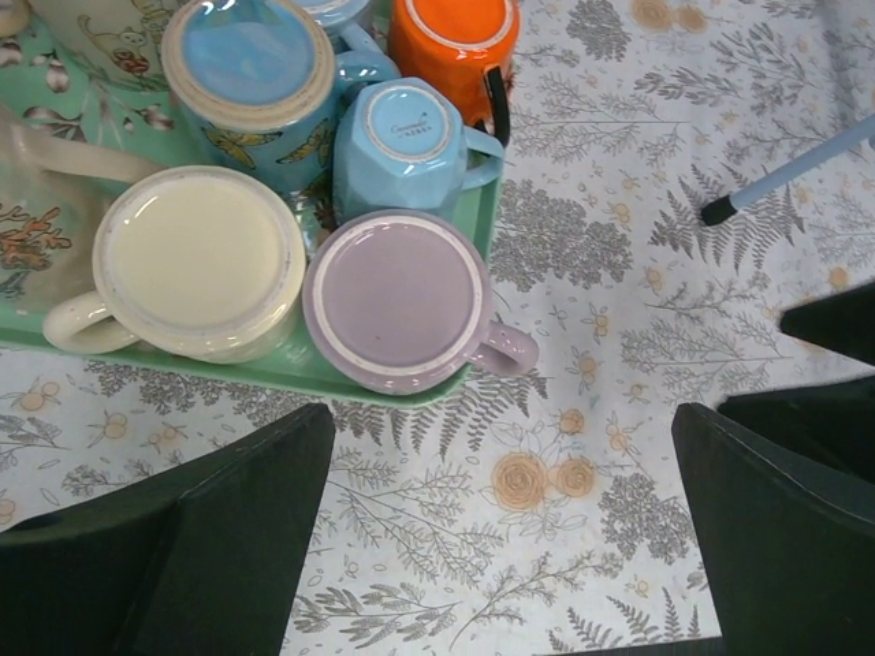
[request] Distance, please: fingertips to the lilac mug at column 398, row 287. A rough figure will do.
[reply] roughly 7 inches
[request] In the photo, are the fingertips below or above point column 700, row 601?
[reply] above
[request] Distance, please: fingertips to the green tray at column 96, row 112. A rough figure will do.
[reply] roughly 15 inches
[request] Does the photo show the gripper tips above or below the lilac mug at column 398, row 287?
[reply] below
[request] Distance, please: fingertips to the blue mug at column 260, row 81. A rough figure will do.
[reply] roughly 10 inches
